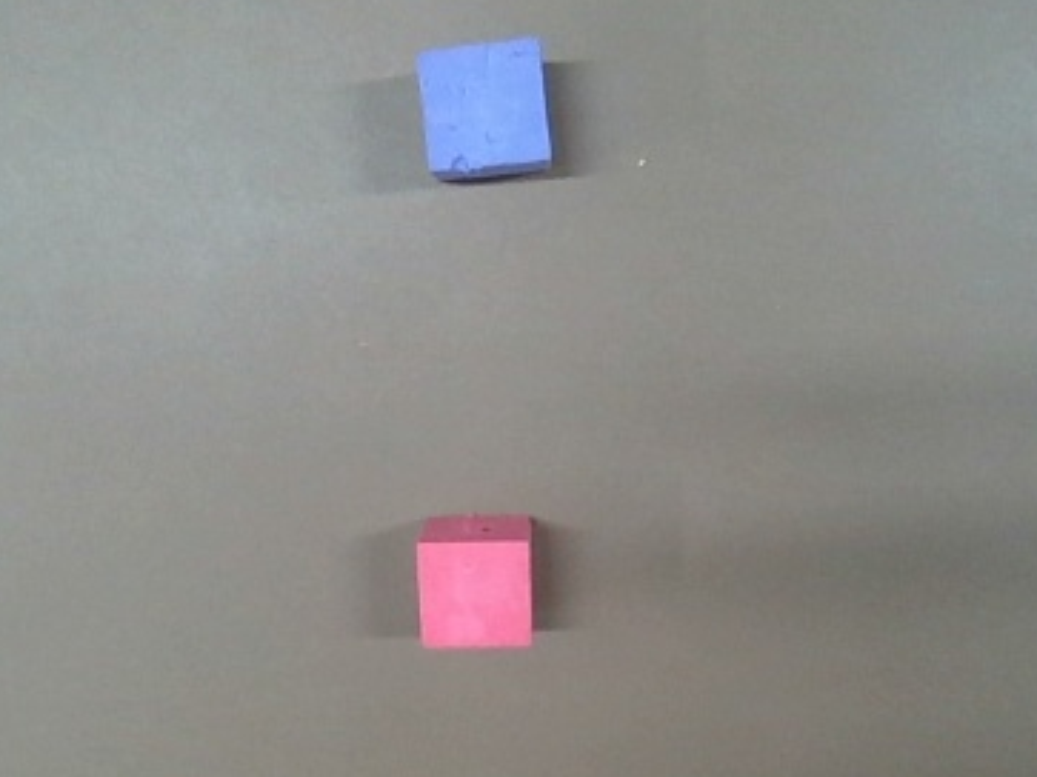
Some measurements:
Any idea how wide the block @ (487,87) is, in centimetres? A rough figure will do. I'd put it at 6 cm.
